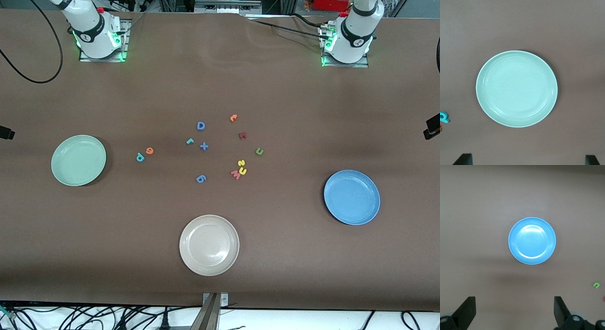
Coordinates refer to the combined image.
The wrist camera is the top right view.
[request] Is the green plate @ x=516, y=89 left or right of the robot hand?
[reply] Easy: left.
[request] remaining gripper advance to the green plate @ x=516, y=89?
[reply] 12.9 in forward.
